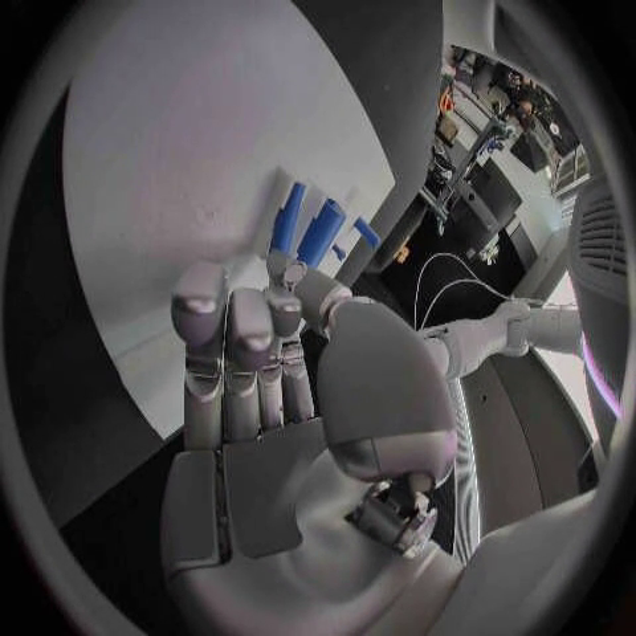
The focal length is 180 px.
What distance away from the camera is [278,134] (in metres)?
0.078

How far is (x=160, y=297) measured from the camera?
0.289ft

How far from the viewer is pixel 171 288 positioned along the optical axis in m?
0.094

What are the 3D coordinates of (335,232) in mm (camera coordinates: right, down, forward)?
(20, -59, 147)

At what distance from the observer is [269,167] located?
91 millimetres

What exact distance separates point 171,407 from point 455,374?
496mm

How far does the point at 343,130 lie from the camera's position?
0.107m

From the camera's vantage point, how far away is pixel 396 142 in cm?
17.8

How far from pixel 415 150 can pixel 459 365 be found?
13.72 inches

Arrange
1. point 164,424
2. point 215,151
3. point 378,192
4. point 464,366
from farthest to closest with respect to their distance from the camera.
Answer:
point 464,366, point 378,192, point 164,424, point 215,151

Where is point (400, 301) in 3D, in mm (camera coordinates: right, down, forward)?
(1555, -231, 2925)

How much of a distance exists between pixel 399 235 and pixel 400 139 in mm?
1346

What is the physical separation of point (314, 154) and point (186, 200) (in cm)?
8.9

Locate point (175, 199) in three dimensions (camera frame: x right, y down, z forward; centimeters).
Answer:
(-6.4, -4.4, 6.2)

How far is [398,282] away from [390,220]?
8.936ft

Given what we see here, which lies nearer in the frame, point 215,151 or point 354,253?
point 215,151

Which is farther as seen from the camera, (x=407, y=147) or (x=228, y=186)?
(x=407, y=147)

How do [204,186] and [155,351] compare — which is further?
[155,351]

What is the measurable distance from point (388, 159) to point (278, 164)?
19.2cm

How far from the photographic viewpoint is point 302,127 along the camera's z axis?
8.5 cm

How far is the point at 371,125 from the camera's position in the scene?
0.124 metres

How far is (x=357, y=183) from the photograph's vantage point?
177 mm

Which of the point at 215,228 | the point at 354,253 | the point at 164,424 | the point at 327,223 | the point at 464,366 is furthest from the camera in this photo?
the point at 354,253
